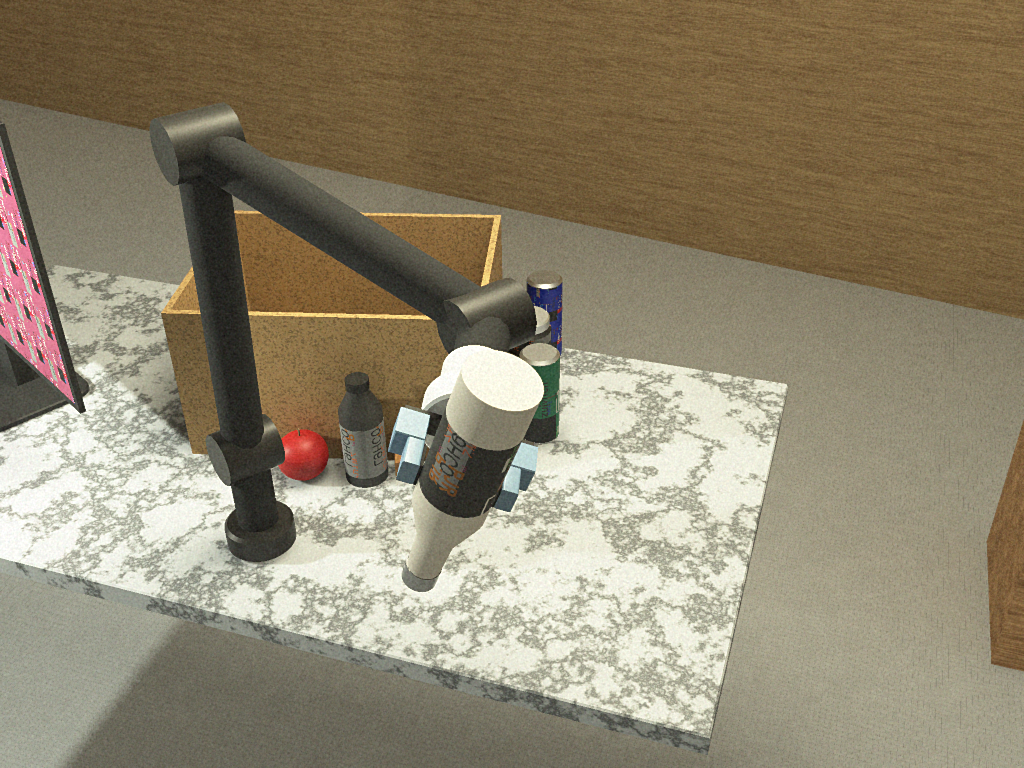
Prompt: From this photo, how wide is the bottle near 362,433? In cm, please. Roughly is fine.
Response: 5cm

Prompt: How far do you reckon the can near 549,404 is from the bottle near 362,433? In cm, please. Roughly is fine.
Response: 25cm

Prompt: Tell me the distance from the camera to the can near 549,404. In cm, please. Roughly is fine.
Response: 144cm

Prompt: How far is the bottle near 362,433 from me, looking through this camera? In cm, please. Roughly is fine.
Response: 136cm

